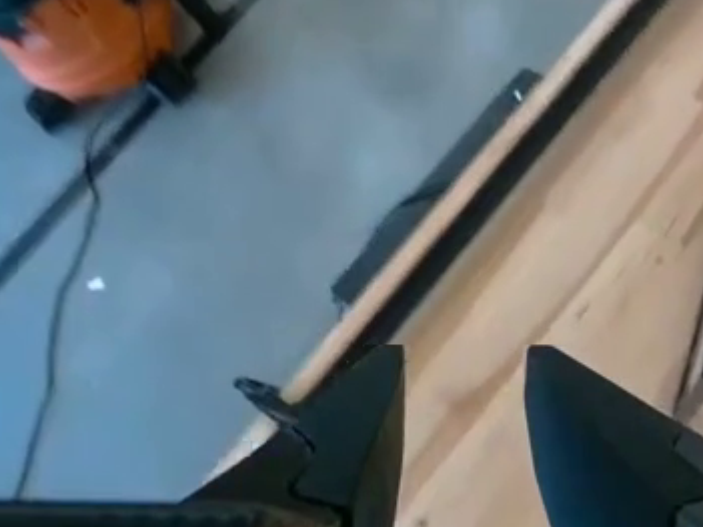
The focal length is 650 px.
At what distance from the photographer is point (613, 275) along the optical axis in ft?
1.610

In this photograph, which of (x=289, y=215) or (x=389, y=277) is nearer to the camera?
(x=389, y=277)

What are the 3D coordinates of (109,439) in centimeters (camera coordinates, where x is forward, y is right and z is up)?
(161.4, -57.7, -42.3)

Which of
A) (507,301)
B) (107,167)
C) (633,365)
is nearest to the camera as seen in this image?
(633,365)

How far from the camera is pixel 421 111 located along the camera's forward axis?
5.281 ft

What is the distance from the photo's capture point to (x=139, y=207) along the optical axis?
5.947 feet

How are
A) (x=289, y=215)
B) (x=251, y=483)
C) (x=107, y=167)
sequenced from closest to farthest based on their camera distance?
1. (x=251, y=483)
2. (x=289, y=215)
3. (x=107, y=167)

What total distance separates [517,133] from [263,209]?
1.190 metres

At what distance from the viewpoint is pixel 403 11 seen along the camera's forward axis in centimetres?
173.2

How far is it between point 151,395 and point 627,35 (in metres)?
1.387

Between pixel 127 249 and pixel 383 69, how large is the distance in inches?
32.58

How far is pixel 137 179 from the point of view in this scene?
1.847 m

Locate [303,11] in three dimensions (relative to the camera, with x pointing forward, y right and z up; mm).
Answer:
(1851, -133, 714)

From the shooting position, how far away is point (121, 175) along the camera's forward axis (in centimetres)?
187.2

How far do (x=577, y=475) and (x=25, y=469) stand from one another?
6.082ft

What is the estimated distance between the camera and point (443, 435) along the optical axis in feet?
1.628

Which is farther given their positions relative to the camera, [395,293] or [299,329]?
[299,329]

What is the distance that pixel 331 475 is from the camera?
0.208ft

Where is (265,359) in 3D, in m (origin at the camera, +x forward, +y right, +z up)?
(1.540, -0.197, -0.224)

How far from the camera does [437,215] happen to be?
0.548m

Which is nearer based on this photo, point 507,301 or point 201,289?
point 507,301

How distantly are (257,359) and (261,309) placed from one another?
120 millimetres

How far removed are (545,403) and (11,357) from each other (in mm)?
1947
